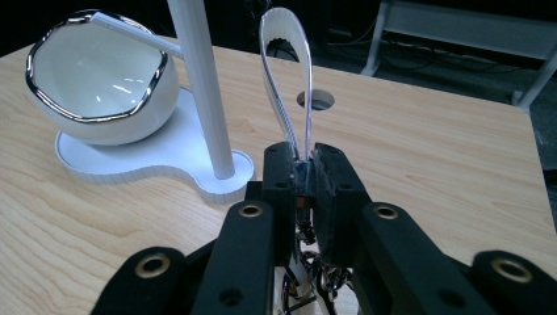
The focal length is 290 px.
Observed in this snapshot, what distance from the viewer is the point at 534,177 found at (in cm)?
27.9

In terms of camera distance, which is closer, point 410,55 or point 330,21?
point 330,21

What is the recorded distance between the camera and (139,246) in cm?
24.0

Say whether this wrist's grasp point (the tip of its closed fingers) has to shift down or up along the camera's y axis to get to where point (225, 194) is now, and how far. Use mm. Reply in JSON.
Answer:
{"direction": "down", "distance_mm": 28}

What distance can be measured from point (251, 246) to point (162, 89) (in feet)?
0.826

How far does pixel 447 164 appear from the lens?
11.57 inches

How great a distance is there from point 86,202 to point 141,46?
0.170 metres

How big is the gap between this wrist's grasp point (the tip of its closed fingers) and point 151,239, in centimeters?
18.7

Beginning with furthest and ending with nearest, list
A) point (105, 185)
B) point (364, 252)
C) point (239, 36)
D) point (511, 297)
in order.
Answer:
point (239, 36), point (105, 185), point (364, 252), point (511, 297)

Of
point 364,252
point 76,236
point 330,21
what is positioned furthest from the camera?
point 330,21

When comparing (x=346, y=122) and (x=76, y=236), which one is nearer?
(x=76, y=236)

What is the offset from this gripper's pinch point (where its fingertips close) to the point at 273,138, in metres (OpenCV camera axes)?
(-0.014, -0.028, 0.216)

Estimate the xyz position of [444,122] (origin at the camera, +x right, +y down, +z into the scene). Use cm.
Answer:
(20.0, -4.1, 34.0)

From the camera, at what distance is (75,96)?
300mm

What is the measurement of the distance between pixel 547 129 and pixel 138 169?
5.853ft

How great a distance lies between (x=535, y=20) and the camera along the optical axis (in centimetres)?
118.9

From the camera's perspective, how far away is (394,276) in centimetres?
5.6

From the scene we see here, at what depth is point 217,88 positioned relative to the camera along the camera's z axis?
20.7 centimetres

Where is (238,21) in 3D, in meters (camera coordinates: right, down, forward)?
(-0.221, -0.759, 1.592)

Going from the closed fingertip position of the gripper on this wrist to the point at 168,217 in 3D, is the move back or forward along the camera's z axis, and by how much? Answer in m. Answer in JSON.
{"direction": "forward", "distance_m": 0.146}

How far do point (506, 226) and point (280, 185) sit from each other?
0.258 m

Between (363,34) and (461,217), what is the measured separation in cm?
184.2

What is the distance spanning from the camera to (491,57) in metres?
1.642

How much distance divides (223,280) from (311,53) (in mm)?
1922

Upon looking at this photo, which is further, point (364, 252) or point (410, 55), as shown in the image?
point (410, 55)

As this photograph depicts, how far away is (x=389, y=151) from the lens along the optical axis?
1.014 ft

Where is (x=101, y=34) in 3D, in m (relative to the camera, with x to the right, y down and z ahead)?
(-0.177, -0.123, 0.284)
